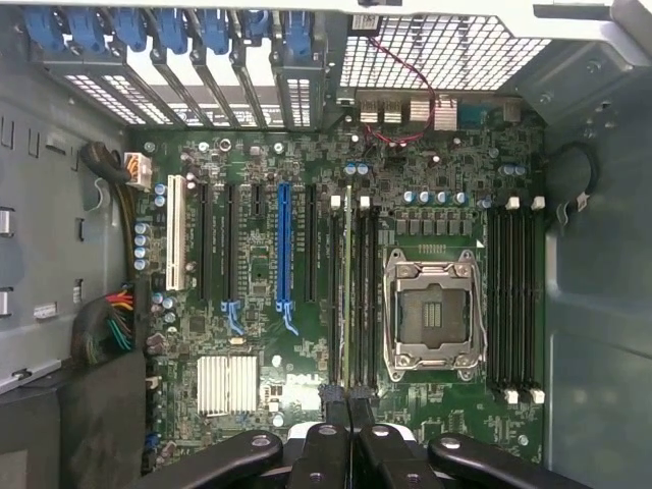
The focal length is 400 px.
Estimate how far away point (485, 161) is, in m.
0.321
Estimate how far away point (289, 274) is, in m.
0.312
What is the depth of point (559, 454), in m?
0.302
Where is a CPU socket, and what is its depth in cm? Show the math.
Location: (435, 331)
Opposite edges: (435, 262), (435, 369)
Size in pixels = 369 − 262 = 107 px
Real size ≈ 8.3 cm
Distance = focal length × real size ÷ size in pixels = 400 × 8.3 ÷ 107 = 31.0 cm
